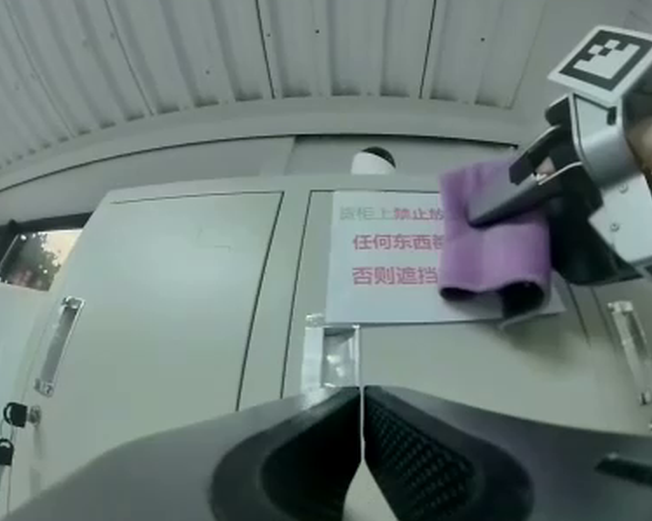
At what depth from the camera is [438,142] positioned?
1.119m

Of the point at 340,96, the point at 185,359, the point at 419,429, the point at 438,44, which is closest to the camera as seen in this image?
the point at 419,429

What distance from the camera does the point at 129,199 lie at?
321 mm

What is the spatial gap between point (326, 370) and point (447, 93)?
4.588 ft

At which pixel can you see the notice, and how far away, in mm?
(380,262), 228 mm

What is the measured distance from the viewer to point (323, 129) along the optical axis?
1.113m

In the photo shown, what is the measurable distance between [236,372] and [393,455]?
0.141 metres

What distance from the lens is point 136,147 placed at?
1.198m

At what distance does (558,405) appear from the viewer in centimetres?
14.1

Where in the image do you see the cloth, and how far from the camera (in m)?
(494, 258), 0.173 m

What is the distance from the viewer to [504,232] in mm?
174

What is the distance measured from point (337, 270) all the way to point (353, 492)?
0.546ft

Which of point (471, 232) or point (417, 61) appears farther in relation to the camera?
point (417, 61)

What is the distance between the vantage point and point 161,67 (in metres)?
1.036

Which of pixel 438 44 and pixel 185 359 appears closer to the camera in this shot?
pixel 185 359

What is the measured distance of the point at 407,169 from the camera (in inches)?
40.03

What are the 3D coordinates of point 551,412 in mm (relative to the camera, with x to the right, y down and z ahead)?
(166, 117, 140)

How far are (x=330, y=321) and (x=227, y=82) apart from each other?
138.4 centimetres

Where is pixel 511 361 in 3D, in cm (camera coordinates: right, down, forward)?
(14.2, 8.0, 16.8)
